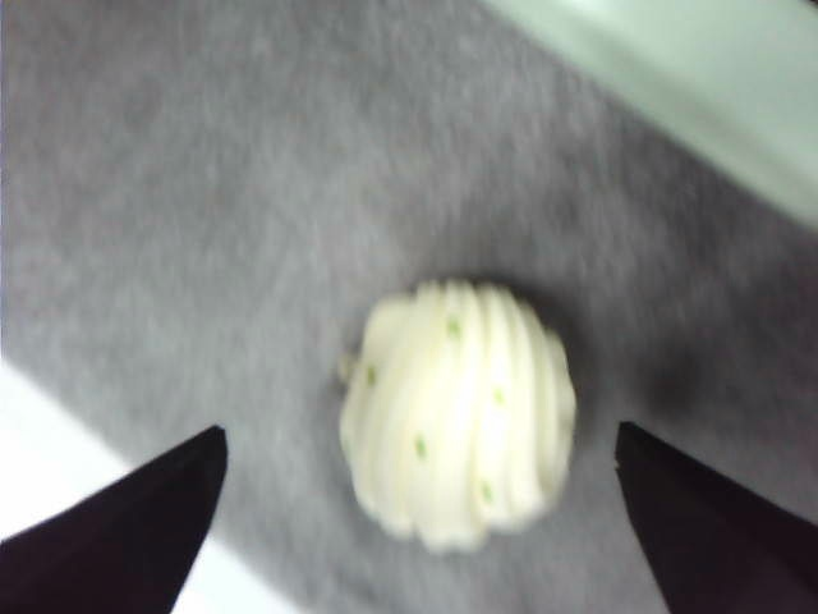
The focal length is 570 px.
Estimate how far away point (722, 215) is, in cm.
13.1
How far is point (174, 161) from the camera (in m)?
0.154
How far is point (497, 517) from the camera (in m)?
0.116
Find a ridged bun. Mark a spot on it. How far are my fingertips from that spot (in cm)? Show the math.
Where the fingertips would meet: at (423, 443), depth ≈ 12.3 cm
Ridged bun: at (458, 412), depth ≈ 11.2 cm
Forward = object depth - fingertip depth = 11.2 - 12.3 = -1.1 cm
Right of the fingertips ≈ 0.7 cm
Down from the fingertips ≈ -0.9 cm
Total distance = √(forward² + right² + down²) = √((-1.1)² + 0.7² + (-0.9)²) = 1.6 cm
